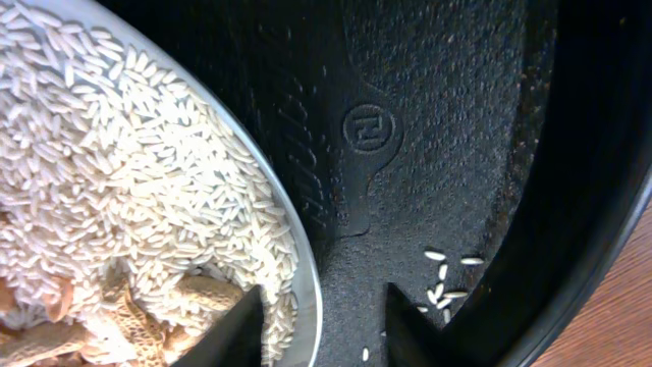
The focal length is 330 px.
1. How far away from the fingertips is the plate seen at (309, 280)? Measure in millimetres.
16 mm
